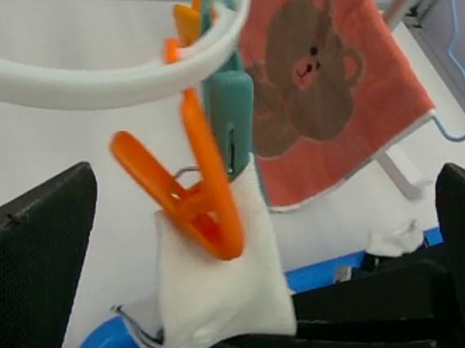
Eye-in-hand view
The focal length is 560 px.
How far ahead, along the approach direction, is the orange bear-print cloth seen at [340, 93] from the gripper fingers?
Roughly 283 millimeters

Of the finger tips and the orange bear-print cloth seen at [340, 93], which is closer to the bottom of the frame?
The finger tips

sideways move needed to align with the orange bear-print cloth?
Right 68 millimeters

